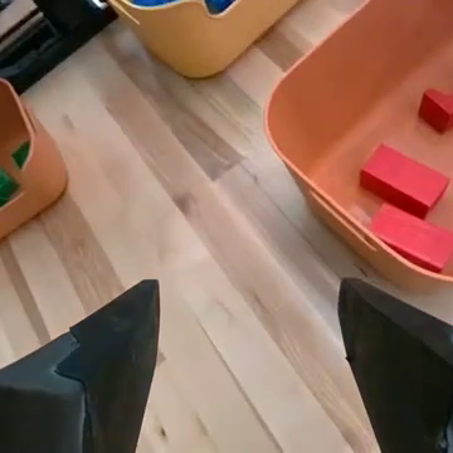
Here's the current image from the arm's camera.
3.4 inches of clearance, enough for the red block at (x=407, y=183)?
yes
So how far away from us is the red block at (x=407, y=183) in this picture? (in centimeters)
31.8
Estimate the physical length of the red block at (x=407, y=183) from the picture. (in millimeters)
60
